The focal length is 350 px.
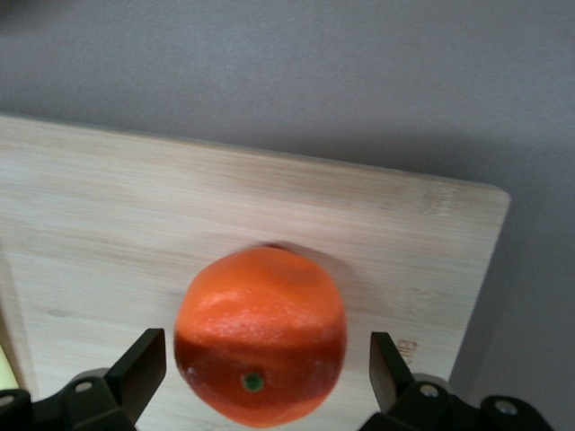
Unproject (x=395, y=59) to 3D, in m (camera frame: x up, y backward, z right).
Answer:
(0.072, -0.155, 0.047)

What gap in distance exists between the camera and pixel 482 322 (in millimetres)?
188

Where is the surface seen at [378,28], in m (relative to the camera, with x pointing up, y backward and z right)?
(0.084, -0.152, 0.039)

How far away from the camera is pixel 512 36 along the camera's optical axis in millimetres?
148

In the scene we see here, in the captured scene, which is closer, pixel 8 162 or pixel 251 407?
pixel 251 407

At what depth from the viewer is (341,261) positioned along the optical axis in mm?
172

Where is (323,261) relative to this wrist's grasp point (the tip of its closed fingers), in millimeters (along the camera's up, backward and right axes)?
(41, -9, 27)

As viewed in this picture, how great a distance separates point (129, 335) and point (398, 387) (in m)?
0.154

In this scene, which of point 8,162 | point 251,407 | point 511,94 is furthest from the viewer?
point 8,162

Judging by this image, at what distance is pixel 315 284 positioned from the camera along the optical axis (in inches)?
5.59

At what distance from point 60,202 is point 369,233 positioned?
15.8 centimetres

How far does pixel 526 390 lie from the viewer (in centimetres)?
19.8

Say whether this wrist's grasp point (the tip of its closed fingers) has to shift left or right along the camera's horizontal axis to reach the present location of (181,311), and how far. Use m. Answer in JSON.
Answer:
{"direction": "left", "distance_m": 0.035}

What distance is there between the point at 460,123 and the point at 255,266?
11.4 cm

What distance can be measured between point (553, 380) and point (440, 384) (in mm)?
139

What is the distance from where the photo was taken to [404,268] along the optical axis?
170mm

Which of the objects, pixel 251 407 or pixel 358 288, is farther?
pixel 358 288

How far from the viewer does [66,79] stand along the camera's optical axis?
0.172 meters

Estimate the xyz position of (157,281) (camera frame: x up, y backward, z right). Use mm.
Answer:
(-33, -186, -71)

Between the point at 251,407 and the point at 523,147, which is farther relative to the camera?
the point at 523,147

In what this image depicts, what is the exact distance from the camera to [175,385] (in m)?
0.207

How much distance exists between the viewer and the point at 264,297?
131mm

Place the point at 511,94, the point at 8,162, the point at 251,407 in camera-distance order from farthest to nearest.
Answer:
the point at 8,162 → the point at 511,94 → the point at 251,407

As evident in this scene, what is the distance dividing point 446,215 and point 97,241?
0.576 ft

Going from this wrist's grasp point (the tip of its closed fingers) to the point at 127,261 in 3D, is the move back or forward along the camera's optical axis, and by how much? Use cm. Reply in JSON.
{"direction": "forward", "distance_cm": 2.0}

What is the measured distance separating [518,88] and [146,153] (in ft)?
0.568

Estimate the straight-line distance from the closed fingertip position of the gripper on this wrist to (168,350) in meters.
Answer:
0.071
